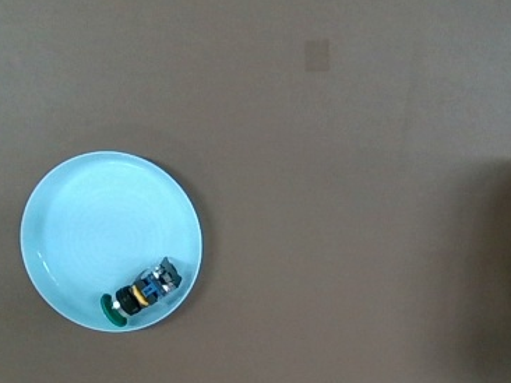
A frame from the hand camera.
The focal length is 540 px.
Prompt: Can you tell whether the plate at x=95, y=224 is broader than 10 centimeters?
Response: yes

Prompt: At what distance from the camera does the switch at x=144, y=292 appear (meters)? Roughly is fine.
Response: In this image, the depth of the switch at x=144, y=292 is roughly 0.53 meters.

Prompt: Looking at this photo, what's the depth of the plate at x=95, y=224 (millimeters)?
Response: In camera coordinates, the plate at x=95, y=224 has a depth of 556 millimeters.

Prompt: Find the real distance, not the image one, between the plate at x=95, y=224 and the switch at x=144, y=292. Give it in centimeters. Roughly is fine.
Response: As the crow flies, the plate at x=95, y=224 to the switch at x=144, y=292 is 9 centimeters.

